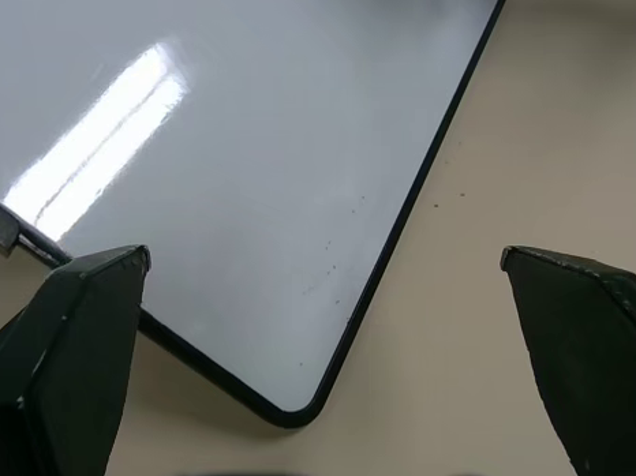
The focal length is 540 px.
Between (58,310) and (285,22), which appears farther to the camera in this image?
(285,22)

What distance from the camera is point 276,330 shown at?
165 mm

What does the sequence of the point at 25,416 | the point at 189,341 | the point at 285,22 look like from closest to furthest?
the point at 25,416, the point at 189,341, the point at 285,22

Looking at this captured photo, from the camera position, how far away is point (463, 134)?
23.7cm

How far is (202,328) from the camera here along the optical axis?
15.3 centimetres

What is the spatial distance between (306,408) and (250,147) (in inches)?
3.32

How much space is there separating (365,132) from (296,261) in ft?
0.20

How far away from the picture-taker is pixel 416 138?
0.22 m

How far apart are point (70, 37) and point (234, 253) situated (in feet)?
0.27

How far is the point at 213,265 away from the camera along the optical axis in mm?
160

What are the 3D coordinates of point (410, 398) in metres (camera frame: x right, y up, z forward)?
(0.029, -0.051, 0.174)

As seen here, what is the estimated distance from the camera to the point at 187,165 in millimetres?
164

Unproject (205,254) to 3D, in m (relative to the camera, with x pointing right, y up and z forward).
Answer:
(-0.034, -0.005, 0.159)

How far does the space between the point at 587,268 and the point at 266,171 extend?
0.12 meters

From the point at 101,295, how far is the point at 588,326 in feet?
0.23

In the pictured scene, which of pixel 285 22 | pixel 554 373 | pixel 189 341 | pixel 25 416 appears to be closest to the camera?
pixel 25 416

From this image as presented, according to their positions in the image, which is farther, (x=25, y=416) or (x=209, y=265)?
(x=209, y=265)

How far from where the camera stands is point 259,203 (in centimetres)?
17.4

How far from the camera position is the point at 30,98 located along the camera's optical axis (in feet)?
0.47

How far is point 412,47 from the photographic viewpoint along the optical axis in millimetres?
235

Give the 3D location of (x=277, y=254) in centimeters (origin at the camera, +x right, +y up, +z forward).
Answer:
(-1.3, -0.5, 17.2)

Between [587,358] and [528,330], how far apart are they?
1.9 centimetres
